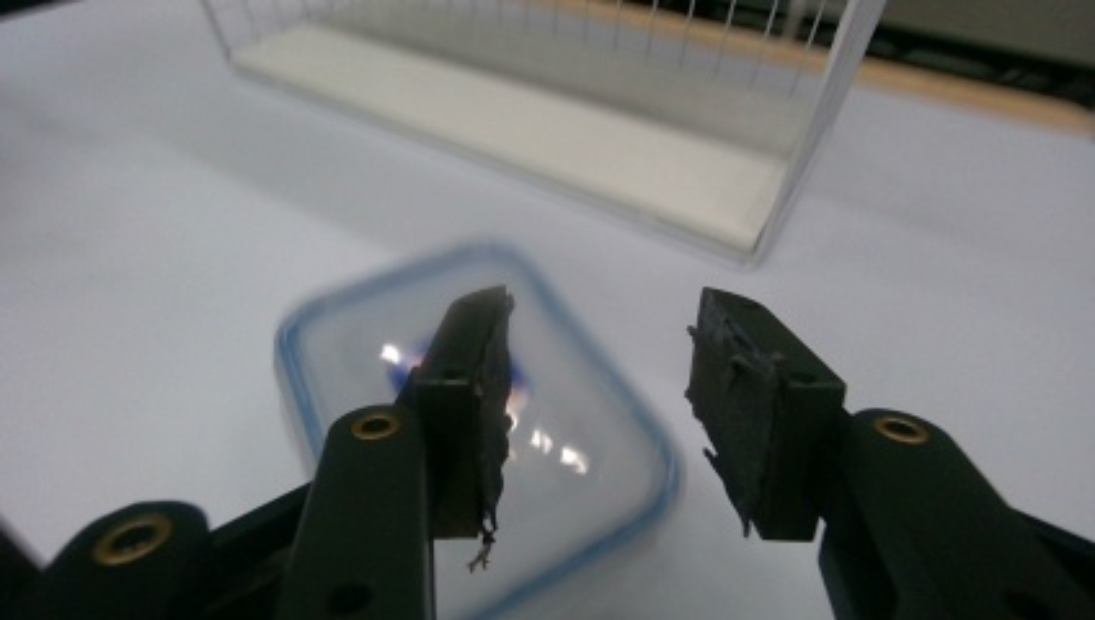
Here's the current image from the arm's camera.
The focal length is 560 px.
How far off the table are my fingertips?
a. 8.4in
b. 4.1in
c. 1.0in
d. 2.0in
b. 4.1in
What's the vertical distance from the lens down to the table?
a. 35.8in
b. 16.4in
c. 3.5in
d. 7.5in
d. 7.5in
